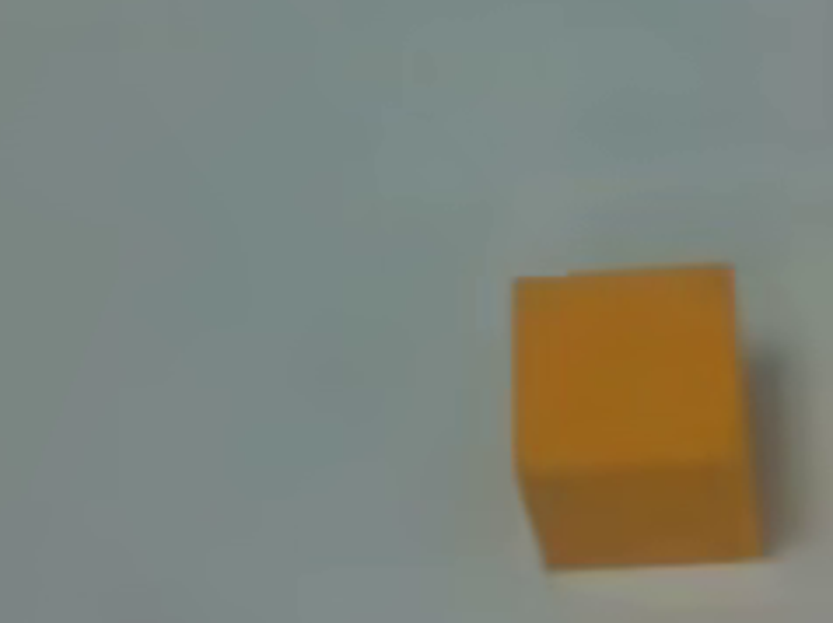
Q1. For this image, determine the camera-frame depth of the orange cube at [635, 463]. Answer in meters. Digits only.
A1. 0.356

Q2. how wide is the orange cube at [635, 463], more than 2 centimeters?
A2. yes

